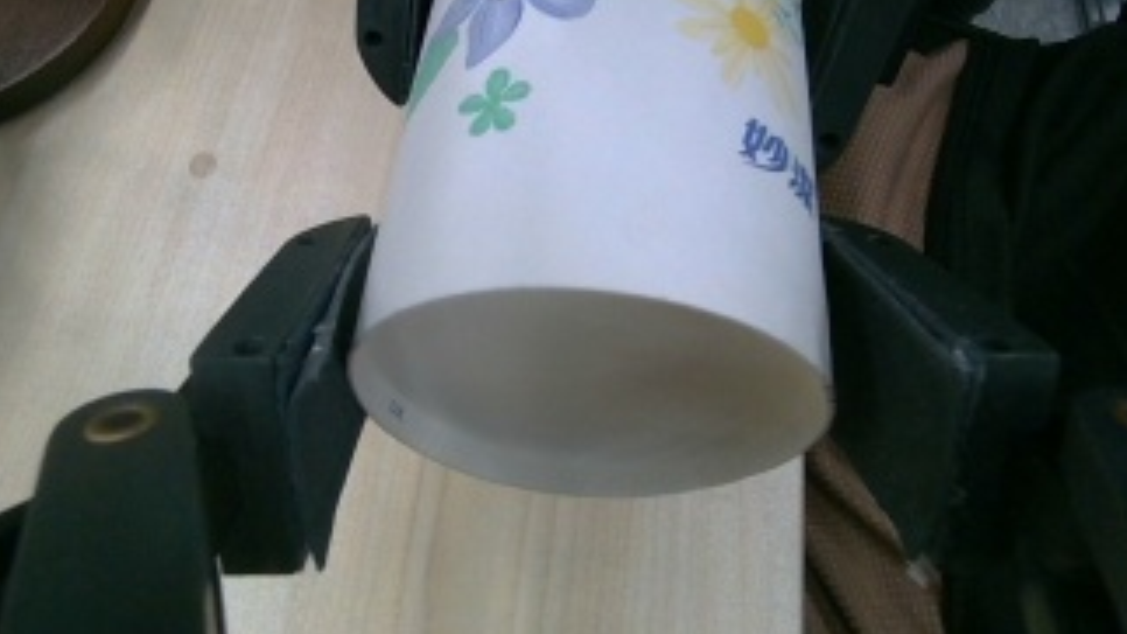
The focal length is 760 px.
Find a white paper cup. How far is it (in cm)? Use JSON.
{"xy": [589, 359], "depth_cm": 6.9}
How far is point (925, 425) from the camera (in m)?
0.07
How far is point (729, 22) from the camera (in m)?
0.08
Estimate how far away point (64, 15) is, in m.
0.18
